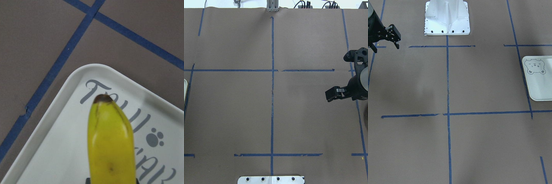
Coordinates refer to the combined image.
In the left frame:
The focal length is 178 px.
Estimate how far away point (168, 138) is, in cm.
18.8
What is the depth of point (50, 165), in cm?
18.2
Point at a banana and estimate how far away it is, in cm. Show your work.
Pixel: (111, 145)
Endpoints: (87, 141), (133, 138)
Apparent span = √((133 - 87)² + (141 - 138)²) = 46 px
Real span ≈ 3.5 cm
Depth = focal length × real span / apparent span = 178 × 3.5 / 46 = 13.5 cm
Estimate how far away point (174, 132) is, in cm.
18.9
